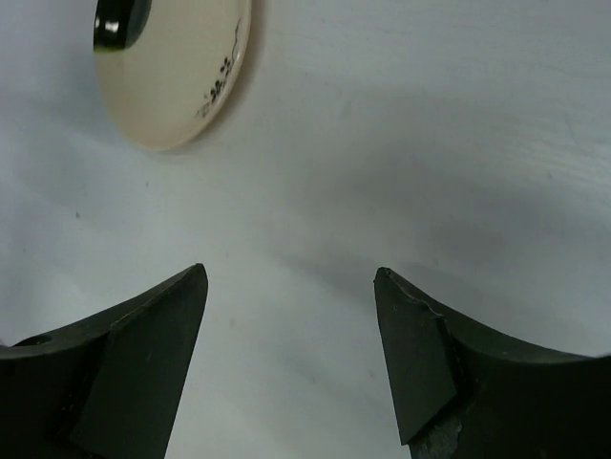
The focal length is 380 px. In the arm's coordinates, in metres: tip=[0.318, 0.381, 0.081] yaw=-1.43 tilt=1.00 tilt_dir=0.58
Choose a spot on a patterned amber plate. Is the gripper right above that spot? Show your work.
Patterned amber plate: at (168, 54)
Spot straight below the gripper: (354, 265)
Error right in the image ≈ -0.138 m
Error up in the image ≈ 0.139 m
Image right, in the arm's axes = (cos(yaw), sin(yaw)) = (cos(-1.43), sin(-1.43)) = (0.140, -0.990)
Image up, in the arm's axes = (-sin(yaw), cos(yaw)) = (0.990, 0.140)
Move = error right × image right + error up × image up = -0.138 × (0.140, -0.990) + 0.139 × (0.990, 0.140) = (0.118, 0.156) m
New position = tip + move = (0.318, 0.381) + (0.118, 0.156) = (0.436, 0.537) m
Distance to move = √(0.118² + 0.156²) = 0.196 m
Lined up (within 0.02 m)? 0.196 ≥ 0.02, so no
